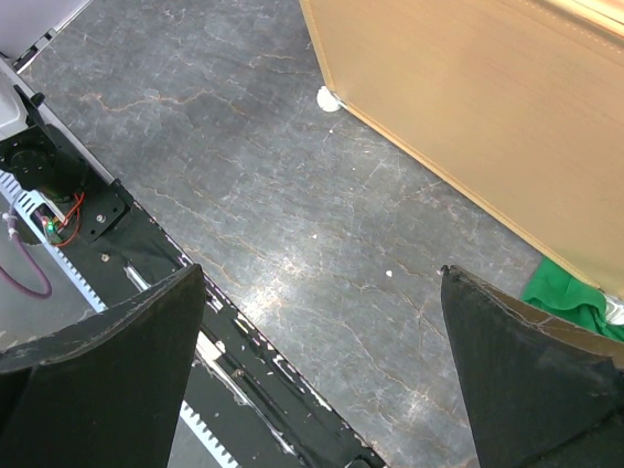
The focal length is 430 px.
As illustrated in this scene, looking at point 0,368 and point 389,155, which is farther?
point 389,155

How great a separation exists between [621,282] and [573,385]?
38.8 centimetres

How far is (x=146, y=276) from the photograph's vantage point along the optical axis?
543mm

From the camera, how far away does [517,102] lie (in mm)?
287

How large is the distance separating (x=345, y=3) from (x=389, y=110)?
0.437 ft

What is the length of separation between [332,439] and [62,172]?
0.451m

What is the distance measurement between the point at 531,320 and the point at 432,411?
396 millimetres

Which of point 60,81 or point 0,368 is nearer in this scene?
point 0,368

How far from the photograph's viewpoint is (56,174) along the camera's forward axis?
0.534 m

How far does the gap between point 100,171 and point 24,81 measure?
22.6 cm

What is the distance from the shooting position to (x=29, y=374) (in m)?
0.064

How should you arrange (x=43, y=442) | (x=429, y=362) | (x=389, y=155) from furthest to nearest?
(x=389, y=155), (x=429, y=362), (x=43, y=442)

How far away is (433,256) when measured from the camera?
0.485 metres

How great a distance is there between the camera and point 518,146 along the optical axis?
328 mm

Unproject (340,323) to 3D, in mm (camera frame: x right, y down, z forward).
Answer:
(32, 101, 486)

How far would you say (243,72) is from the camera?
0.597 metres

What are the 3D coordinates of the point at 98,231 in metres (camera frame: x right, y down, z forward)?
(-0.275, -0.004, 0.562)

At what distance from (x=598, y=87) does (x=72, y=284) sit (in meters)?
0.591

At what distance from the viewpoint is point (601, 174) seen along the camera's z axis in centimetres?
28.1

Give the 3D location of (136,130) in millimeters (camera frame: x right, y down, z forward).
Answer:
(-246, -144, 607)

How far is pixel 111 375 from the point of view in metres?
0.087

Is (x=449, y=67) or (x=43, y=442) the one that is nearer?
(x=43, y=442)

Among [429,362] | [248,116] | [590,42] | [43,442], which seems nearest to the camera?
[43,442]
